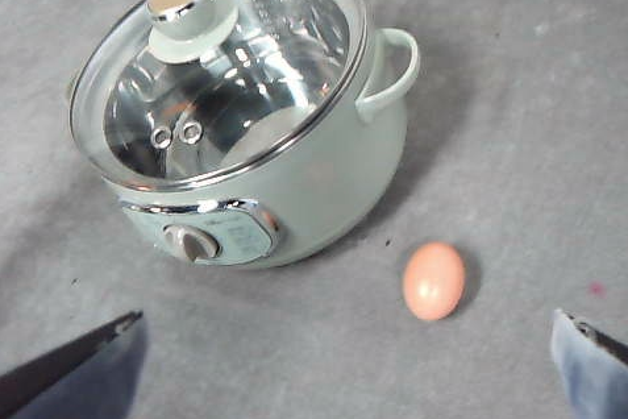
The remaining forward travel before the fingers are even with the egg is 24.5 cm.
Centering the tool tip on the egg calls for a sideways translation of 4.7 cm to the right.
